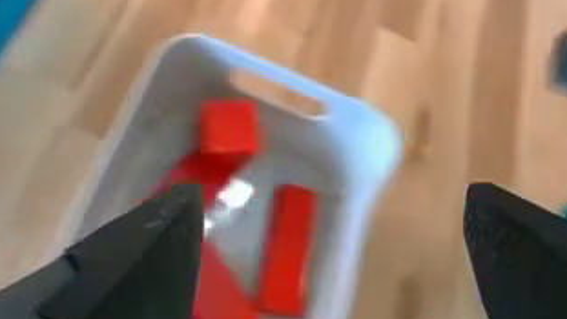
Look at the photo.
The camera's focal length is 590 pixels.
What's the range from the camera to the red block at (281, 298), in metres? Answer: The red block at (281, 298) has a depth from the camera of 0.327 m.
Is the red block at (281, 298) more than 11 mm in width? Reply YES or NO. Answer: YES.
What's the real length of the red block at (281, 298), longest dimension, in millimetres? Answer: The longest measurement of the red block at (281, 298) is around 73 mm.
